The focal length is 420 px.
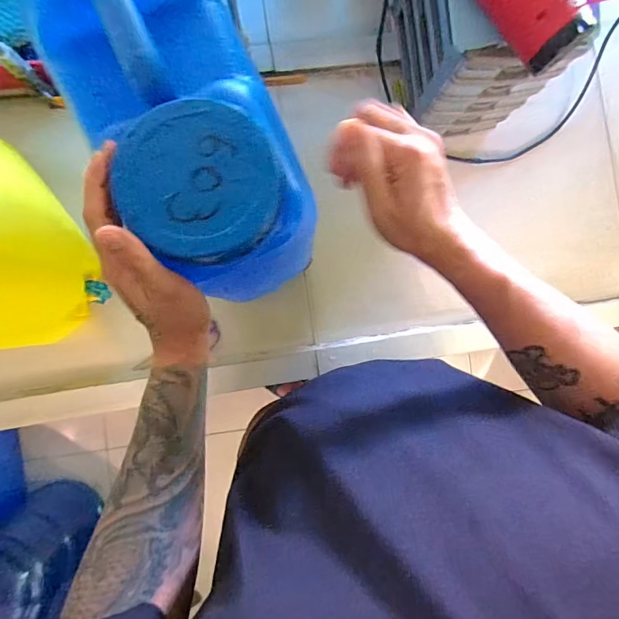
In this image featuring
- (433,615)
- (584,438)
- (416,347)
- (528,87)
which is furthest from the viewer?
(416,347)

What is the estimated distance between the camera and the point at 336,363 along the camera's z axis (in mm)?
721

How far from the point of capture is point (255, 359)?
2.432 feet

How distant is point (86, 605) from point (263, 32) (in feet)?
2.63

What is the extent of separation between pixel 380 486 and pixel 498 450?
8.1cm

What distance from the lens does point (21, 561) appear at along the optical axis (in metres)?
1.03

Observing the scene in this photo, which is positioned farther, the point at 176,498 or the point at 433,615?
the point at 176,498

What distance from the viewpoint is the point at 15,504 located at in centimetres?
129.2

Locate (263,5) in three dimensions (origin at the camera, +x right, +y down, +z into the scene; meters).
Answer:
(-0.076, -0.526, 0.737)

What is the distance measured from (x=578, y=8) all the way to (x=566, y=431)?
1.332 feet

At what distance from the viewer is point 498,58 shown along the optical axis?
0.48 m

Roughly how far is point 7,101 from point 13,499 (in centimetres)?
106.5

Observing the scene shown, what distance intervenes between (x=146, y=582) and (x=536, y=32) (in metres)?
0.59

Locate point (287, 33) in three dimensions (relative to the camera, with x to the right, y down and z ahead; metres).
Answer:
(-0.035, -0.479, 0.737)

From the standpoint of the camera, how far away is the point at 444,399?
35.3cm

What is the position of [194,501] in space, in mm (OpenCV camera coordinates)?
(-93, 159, 366)

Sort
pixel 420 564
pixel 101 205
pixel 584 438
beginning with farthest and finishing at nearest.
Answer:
pixel 101 205, pixel 584 438, pixel 420 564

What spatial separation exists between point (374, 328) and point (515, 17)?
1.563ft

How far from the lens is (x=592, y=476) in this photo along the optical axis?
0.737ft

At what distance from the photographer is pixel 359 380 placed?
45.0 cm

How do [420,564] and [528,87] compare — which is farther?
[528,87]

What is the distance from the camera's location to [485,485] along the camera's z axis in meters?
0.24

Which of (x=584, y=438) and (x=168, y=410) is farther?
(x=168, y=410)
